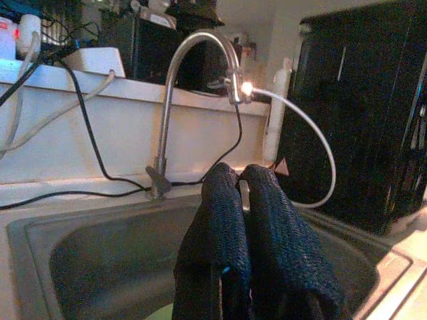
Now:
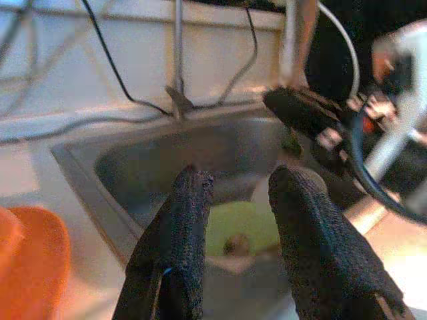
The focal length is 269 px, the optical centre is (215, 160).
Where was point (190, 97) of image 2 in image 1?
[173, 172]
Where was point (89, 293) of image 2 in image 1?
out of view
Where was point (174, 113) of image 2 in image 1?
[152, 189]
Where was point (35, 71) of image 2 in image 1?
[12, 141]
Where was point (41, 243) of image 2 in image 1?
out of view
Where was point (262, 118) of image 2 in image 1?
hidden
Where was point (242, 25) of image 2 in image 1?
[229, 111]
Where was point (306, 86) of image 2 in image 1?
[286, 174]
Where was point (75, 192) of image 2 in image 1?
[14, 291]
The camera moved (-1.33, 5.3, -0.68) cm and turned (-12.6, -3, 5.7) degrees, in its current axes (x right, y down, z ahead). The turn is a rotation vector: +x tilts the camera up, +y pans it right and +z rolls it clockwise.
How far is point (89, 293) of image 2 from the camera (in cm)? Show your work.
Match in image 1: out of view, so can't triangulate
Estimated depth ≈ 19.9 cm
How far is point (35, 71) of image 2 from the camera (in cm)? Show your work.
Match in image 1: (12, 141)
Lens distortion: small
Corrected for the turn = (12, 141) rotated by (12.6, 3, -5.7) degrees = (24, 102)
Parallax in y = 102 - 71 = 31 px
Pixels from centre = 102 - 160 = -58 px
Depth = (focal length · move down - pixels from centre · move ahead) / parallax = (269 · 5.3 - (-58) · (-0.68)) / 31 = (1425.7 - 39.44) / 31 = 1386.26 / 31 = 44.7 cm
